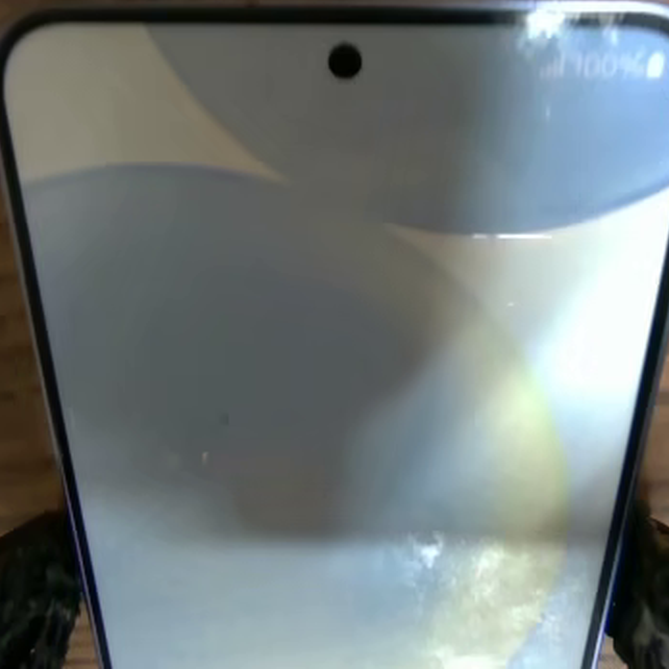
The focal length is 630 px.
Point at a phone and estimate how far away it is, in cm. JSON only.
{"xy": [354, 198], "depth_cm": 6.3}
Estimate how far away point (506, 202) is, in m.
0.06
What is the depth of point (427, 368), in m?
0.07
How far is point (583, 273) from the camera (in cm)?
6.7
